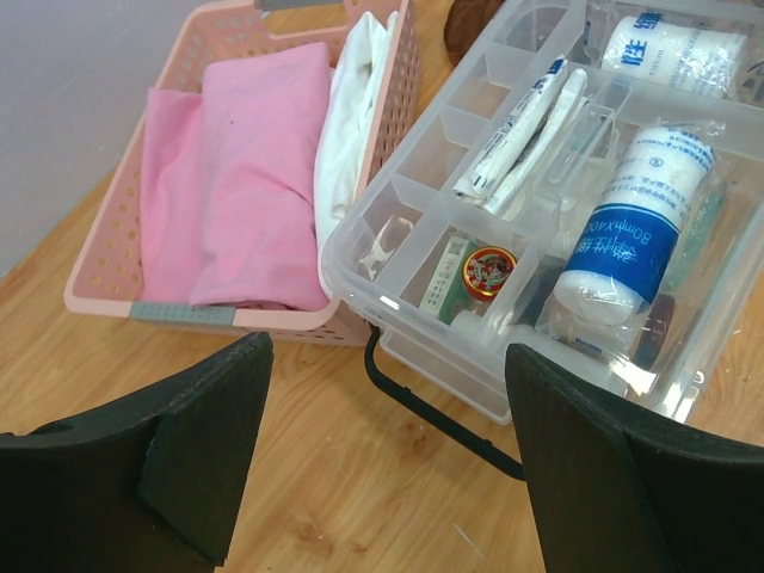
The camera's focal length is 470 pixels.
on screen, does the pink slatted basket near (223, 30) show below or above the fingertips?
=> above
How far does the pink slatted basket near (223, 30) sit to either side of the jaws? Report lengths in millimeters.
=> left: 159
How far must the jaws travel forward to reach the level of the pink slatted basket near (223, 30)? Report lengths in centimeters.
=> 36.8
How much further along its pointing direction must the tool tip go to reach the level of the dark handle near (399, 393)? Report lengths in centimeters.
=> 6.7
